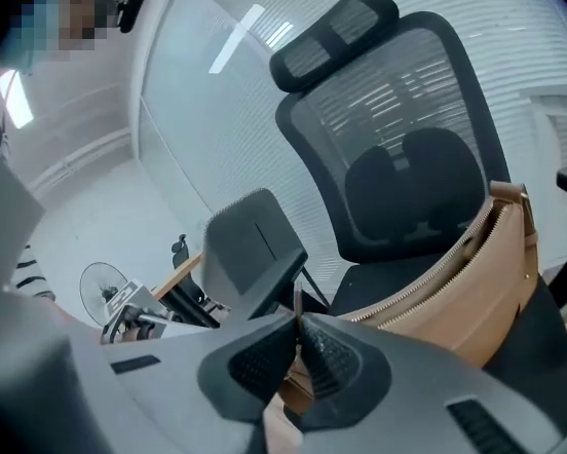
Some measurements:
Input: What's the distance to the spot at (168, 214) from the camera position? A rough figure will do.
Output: 200 cm
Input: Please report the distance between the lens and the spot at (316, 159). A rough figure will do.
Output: 40 cm
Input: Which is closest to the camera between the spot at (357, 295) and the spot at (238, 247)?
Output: the spot at (357, 295)
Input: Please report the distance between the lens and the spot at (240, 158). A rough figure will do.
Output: 78 cm
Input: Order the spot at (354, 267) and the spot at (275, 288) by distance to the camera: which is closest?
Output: the spot at (275, 288)
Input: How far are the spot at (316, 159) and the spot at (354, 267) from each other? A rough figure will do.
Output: 34 cm
